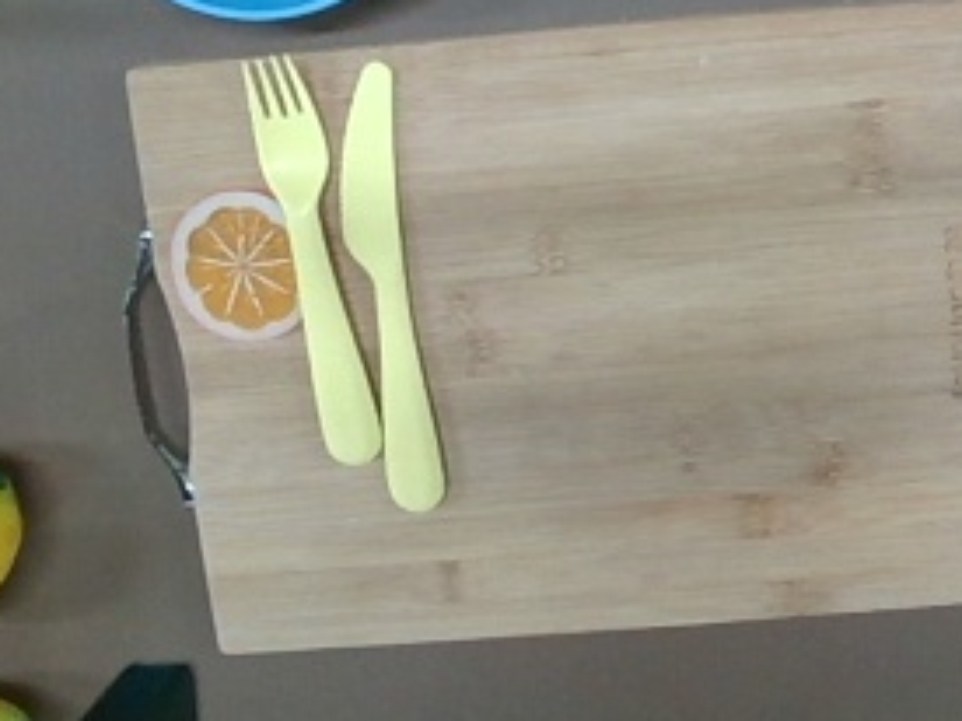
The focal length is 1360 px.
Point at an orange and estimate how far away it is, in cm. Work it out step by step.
Pixel: (229, 250)
Edges: (216, 194), (244, 338)
Apparent span = √((244 − 216)² + (338 − 194)²) = 147 px
Actual span ≈ 5.6 cm
Depth = focal length × actual span / apparent span = 1360 × 5.6 / 147 = 51.8 cm
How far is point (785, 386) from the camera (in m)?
0.52
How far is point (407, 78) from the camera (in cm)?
49.8
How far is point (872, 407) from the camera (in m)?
0.52
